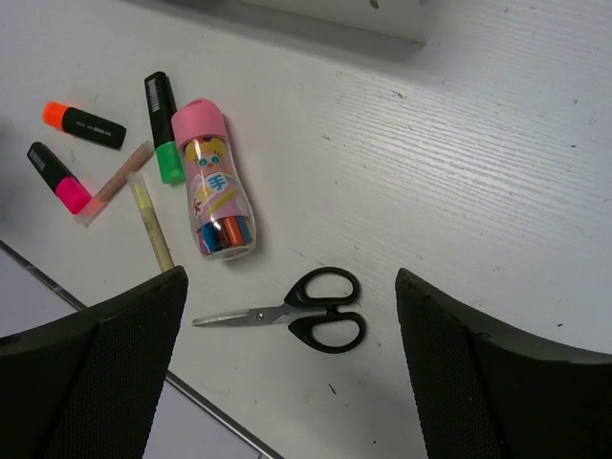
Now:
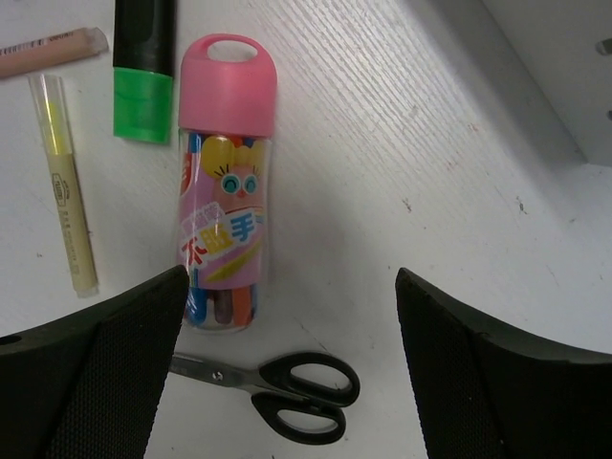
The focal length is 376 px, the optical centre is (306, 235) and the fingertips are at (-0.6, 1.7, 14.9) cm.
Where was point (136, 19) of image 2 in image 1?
[157, 123]
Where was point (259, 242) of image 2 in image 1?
[234, 192]
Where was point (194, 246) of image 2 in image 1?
[195, 203]
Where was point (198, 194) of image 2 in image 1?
[190, 175]
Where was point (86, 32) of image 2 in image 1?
[144, 144]
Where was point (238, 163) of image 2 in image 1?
[203, 149]
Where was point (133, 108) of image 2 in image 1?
[166, 163]
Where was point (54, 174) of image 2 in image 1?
[144, 218]
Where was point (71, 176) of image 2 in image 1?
[152, 217]
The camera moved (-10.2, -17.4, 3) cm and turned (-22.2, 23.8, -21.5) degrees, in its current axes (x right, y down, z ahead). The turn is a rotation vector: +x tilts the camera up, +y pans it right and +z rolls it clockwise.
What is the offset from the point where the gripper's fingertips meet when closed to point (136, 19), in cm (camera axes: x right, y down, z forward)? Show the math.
Same point in image 1: (157, 123)
Lens distortion: small
With the camera's turn undone = (157, 123) rotated by (22.2, -23.8, 21.5) degrees = (-34, -281)
Shift in y = -281 - 19 = -300 px
Pixels from centre = -281 - 235 = -516 px
Depth = (focal length × move down - pixels from centre × move ahead) / shift = (376 × (-17.4) - (-516) × 3) / (-300) = (-6542.4 - (-1548)) / (-300) = -4994.4 / (-300) = 16.6 cm
Right of the camera ≈ -7.6 cm
Down from the camera ≈ -9.7 cm
Offset = (right, down, depth) - fingertips = (-7.6, -9.7, 16.6) - (-0.6, 1.7, 14.9) = (-7.0, -11.4, 1.7) cm
Between the fingers? no
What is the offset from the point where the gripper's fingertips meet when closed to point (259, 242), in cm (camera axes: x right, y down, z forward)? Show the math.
Same point in image 1: (234, 192)
Lens distortion: small
With the camera's turn undone = (234, 192) rotated by (22.2, -23.8, 21.5) degrees = (84, -67)
Shift in y = -67 - 242 = -309 px
Pixels from centre = -67 - 235 = -302 px
Depth = (focal length × move down - pixels from centre × move ahead) / shift = (376 × (-17.4) - (-302) × 3) / (-309) = (-6542.4 - (-906)) / (-309) = -5636.4 / (-309) = 18.2 cm
Right of the camera = (x - centre x) × depth / focal length = (259 - 306) × 18.2 / 376 = -2.3 cm
Down from the camera = (y - centre y) × depth / focal length = (242 - 235) × 18.2 / 376 = 0.3 cm
Offset = (right, down, depth) - fingertips = (-2.3, 0.3, 18.2) - (-0.6, 1.7, 14.9) = (-1.7, -1.4, 3.3) cm
Between the fingers? no
